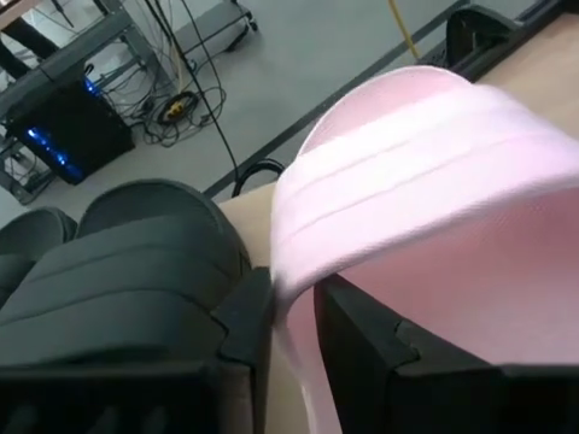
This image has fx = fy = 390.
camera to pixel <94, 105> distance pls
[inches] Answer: The depth is 81.4 in.
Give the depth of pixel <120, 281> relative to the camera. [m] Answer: Roughly 0.138 m from the viewpoint.
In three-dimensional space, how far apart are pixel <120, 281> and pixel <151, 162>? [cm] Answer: The distance is about 207.3 cm.
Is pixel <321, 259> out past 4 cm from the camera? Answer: Yep
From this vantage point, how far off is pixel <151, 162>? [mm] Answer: Roughly 2066 mm.
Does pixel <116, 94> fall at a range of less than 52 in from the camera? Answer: Nope
